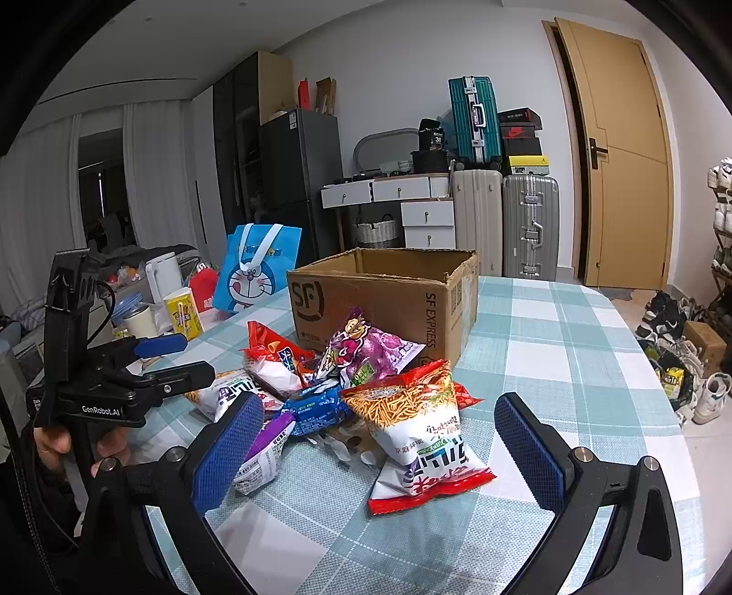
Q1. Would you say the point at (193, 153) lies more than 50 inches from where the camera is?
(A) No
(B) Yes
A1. B

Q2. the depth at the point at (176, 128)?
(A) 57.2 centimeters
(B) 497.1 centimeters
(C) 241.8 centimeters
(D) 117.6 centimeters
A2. C

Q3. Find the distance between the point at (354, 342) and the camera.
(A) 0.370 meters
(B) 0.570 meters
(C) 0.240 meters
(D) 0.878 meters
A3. C

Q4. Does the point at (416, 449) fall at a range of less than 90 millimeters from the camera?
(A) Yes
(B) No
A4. B

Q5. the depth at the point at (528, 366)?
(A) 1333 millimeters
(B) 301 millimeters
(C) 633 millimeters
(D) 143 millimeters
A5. B

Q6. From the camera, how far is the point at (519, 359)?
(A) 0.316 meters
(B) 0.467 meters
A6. A

